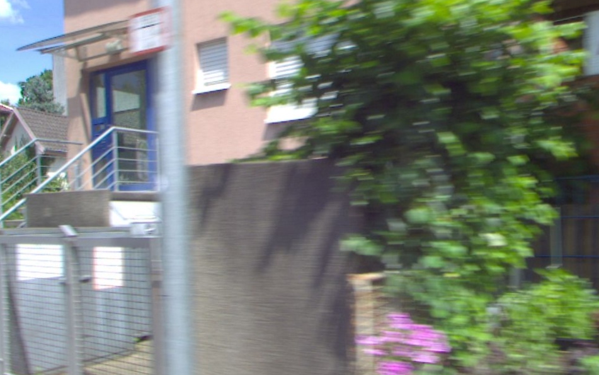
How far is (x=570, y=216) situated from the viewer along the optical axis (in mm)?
5670

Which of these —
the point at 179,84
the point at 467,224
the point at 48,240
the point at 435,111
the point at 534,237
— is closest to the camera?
the point at 179,84

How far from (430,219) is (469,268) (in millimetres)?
1344

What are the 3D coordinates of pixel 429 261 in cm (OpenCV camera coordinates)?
(81, 44, 375)

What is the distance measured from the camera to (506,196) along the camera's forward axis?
457cm

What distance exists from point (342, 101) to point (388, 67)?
312 millimetres

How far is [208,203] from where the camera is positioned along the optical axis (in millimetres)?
3664

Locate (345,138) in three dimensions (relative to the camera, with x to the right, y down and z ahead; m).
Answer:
(0.25, -0.25, 3.34)

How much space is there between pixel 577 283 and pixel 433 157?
227 centimetres

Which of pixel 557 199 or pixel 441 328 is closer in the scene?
pixel 441 328

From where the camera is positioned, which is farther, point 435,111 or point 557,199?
point 557,199

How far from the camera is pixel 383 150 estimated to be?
10.9 ft

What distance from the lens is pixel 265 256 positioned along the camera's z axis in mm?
3483

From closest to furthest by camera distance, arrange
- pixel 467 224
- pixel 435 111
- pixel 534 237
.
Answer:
pixel 435 111, pixel 467 224, pixel 534 237

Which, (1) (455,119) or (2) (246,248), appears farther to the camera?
(1) (455,119)

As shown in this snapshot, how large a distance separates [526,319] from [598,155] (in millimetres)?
2765

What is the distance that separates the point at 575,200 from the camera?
232 inches

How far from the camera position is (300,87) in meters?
3.56

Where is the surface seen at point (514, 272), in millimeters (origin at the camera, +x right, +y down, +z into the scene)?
(1981, 744, 5518)

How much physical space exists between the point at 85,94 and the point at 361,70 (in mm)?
9123

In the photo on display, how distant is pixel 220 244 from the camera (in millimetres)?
3628

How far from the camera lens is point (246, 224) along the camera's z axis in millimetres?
3536

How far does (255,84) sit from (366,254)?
3.94 ft
